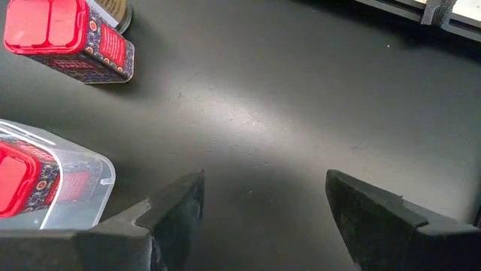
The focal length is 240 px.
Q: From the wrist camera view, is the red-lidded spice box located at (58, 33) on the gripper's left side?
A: yes
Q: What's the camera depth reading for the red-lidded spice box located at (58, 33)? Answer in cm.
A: Approximately 19.1 cm.
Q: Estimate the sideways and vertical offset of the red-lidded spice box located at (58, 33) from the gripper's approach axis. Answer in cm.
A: Left 15.5 cm; up 6.5 cm.
